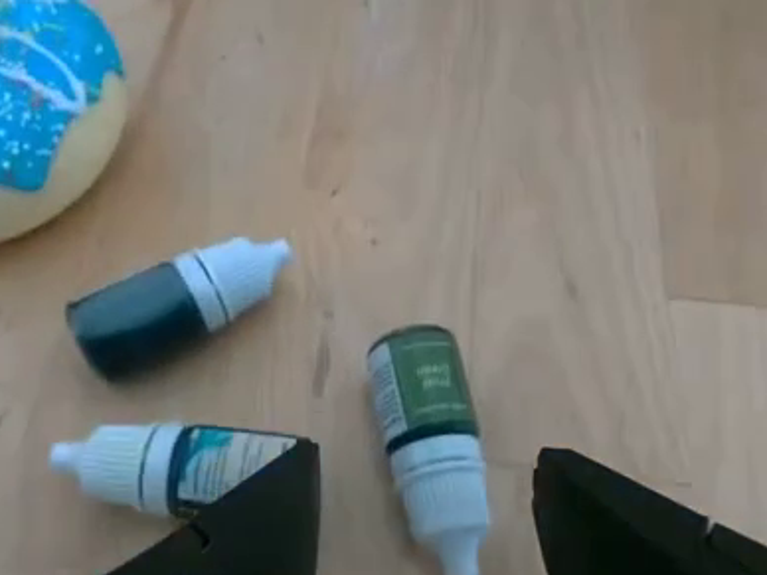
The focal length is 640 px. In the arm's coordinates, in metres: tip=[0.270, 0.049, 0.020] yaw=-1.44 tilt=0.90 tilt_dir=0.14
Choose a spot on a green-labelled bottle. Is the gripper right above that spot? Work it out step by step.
Green-labelled bottle: at (429, 445)
Going straight down, the gripper lands at: (421, 485)
Gap right in the picture ≈ 0.002 m
Gap up in the picture ≈ 0.007 m
Picture right, in the arm's axes = (cos(yaw), sin(yaw)) = (cos(-1.44), sin(-1.44)) = (0.130, -0.991)
Picture up, in the arm's axes = (-sin(yaw), cos(yaw)) = (0.991, 0.130)
Move = gap right * picture right + gap up * picture up = 0.002 * (0.130, -0.991) + 0.007 * (0.991, 0.130) = (0.007, -0.001) m
Goal = tip + move = (0.270, 0.049) + (0.007, -0.001) = (0.277, 0.048) m
Length of the move = sqrt(0.007^2 + (-0.001)^2) = 0.007 m
Lined up (within 0.02 m)? 0.007 < 0.02, so yes
